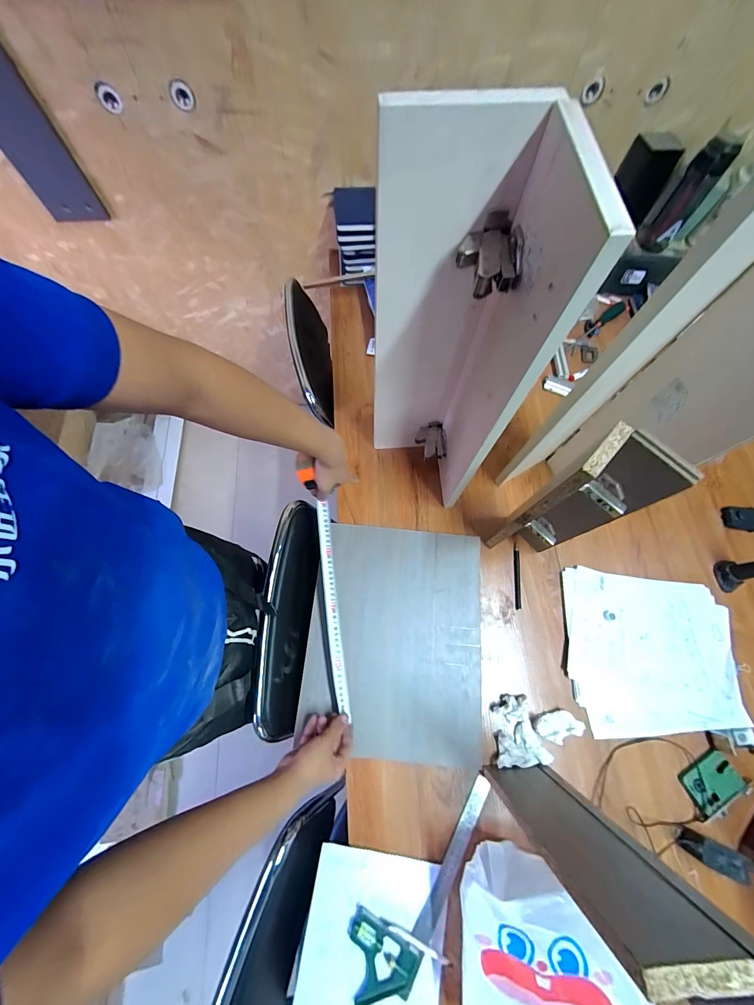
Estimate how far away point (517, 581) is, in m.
0.729
